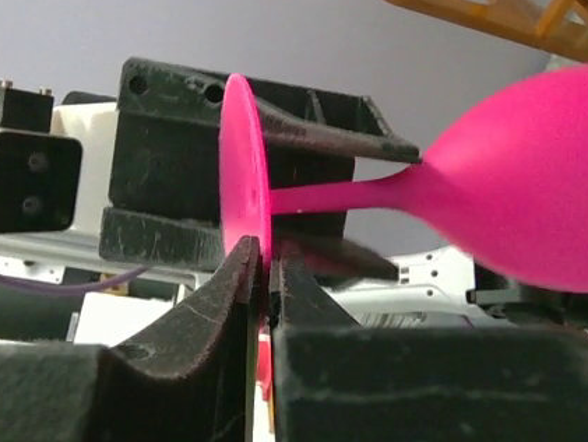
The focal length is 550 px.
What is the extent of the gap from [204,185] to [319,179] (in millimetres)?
47

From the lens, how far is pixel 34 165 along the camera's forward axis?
0.218 m

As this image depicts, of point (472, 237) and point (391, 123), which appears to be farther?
point (391, 123)

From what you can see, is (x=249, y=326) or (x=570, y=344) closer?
(x=570, y=344)

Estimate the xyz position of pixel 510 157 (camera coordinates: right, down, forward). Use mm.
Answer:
(61, -18, 153)

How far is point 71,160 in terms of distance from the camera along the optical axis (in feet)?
0.755

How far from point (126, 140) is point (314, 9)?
0.502m

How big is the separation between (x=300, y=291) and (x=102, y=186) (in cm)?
15.6

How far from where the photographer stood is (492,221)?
161 mm

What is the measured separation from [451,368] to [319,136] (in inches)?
6.10

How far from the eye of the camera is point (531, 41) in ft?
1.480

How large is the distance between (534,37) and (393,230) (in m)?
0.437

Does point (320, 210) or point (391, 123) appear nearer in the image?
point (320, 210)

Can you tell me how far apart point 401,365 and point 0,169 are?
0.214 metres

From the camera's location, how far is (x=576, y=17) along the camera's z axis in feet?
1.930

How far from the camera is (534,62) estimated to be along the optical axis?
713 mm

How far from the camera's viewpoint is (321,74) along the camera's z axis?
0.707 metres

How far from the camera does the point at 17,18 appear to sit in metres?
0.630

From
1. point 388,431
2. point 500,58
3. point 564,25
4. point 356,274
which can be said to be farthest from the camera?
point 500,58

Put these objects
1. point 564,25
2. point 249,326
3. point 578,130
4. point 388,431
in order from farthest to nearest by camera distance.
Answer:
point 564,25 → point 578,130 → point 249,326 → point 388,431

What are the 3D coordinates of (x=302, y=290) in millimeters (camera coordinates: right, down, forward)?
(2, 13, 106)

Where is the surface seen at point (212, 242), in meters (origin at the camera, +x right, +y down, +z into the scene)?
(-0.033, 0.008, 0.222)

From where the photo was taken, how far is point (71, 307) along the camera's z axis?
95.6cm
